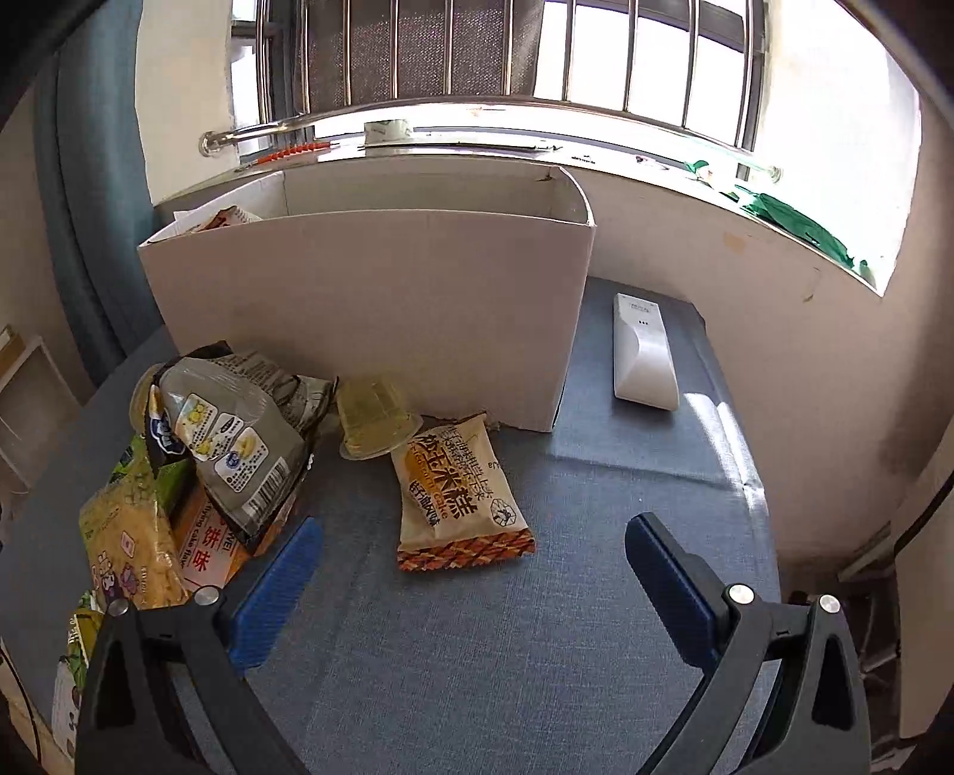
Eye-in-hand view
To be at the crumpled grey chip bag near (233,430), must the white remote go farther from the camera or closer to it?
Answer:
closer
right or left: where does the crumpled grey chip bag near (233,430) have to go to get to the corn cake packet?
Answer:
right
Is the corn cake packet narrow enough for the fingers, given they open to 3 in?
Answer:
Yes.
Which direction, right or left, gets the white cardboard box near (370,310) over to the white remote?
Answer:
right
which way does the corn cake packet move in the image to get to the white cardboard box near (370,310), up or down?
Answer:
up
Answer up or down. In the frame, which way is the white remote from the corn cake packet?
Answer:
up
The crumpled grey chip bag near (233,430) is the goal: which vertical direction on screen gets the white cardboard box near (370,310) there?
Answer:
down
